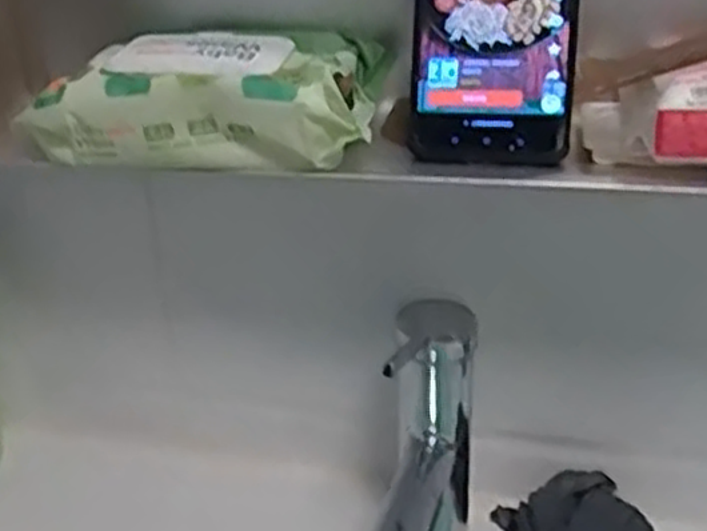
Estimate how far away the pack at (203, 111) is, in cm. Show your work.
Edges: (20, 113), (376, 113)
True size ≈ 19.9 cm
Size in the image = 376 - 20 = 356 px
Focal length ≈ 920 px
Depth = focal length × true size / size in the image = 920 × 19.9 / 356 = 51.4 cm
